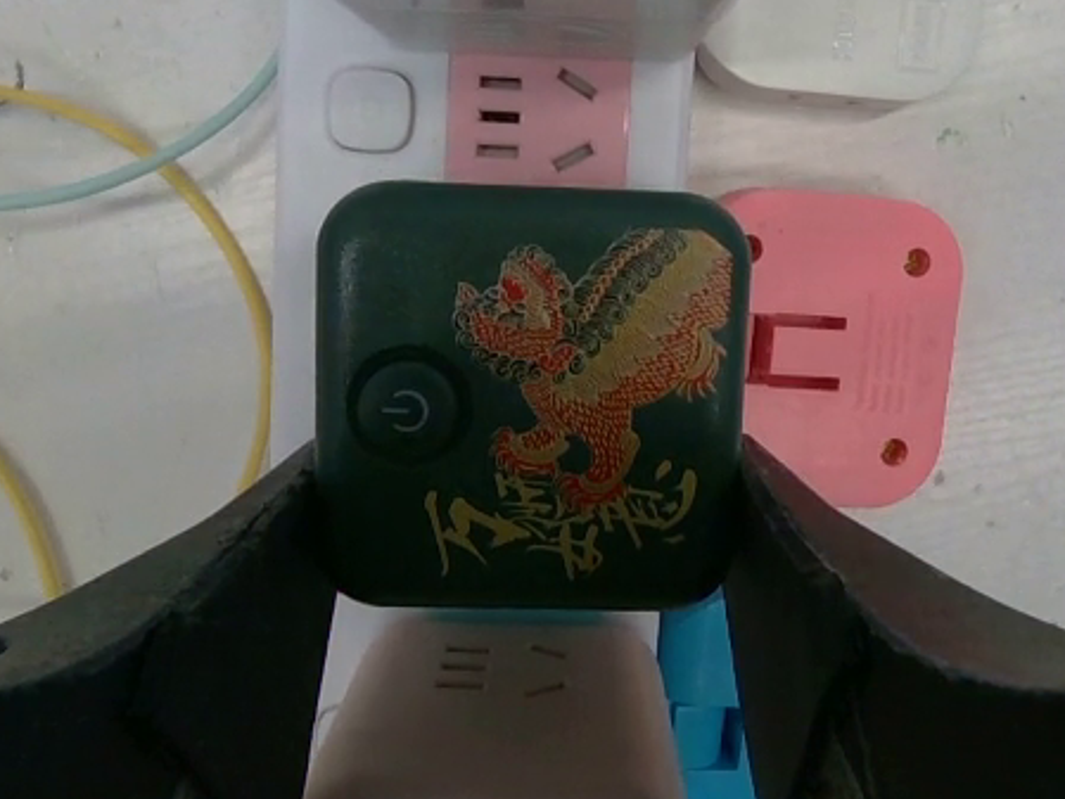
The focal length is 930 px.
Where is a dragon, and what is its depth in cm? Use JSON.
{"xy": [613, 342], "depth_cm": 11.6}
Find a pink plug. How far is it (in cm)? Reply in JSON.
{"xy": [855, 276], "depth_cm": 18.5}
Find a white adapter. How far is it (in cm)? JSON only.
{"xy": [862, 5], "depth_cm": 18.7}
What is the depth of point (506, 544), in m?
0.117
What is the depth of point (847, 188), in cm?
20.1
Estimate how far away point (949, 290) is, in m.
0.187
